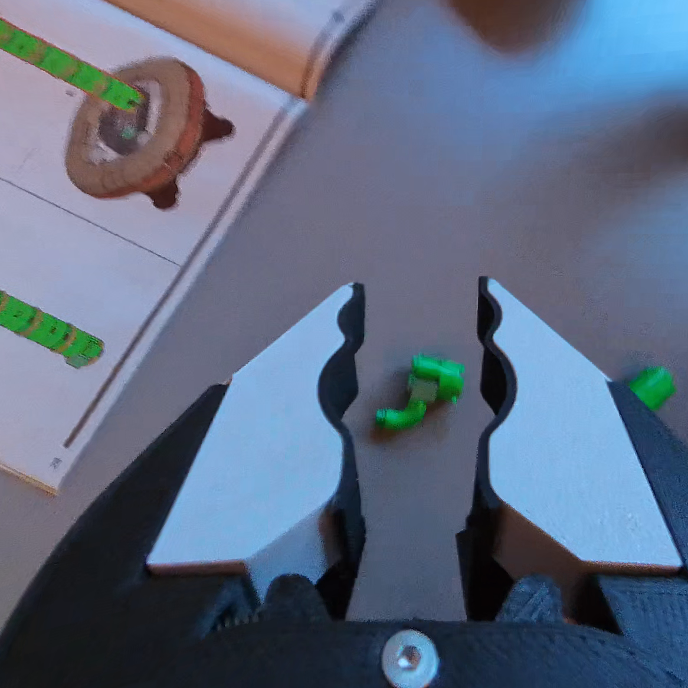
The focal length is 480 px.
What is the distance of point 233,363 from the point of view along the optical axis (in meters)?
0.21

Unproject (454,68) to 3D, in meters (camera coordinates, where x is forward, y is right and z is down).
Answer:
(0.236, 0.059, -0.144)

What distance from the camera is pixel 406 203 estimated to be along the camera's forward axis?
22.1 centimetres

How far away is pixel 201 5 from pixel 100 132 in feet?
0.25

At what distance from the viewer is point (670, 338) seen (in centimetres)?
20.3

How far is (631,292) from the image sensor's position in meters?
0.21

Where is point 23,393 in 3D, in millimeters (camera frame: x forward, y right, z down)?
(207, -119, 18)

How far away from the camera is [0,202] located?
0.22 meters

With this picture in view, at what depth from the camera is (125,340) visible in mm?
210

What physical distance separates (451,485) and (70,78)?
9.61 inches

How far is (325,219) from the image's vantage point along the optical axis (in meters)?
0.22

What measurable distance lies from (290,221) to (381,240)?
0.04m

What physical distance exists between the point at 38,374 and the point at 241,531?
0.562ft

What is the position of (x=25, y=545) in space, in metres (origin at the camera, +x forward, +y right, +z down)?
(0.197, -0.111, 0.072)

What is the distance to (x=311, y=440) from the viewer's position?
84 millimetres

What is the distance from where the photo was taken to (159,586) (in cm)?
6.7
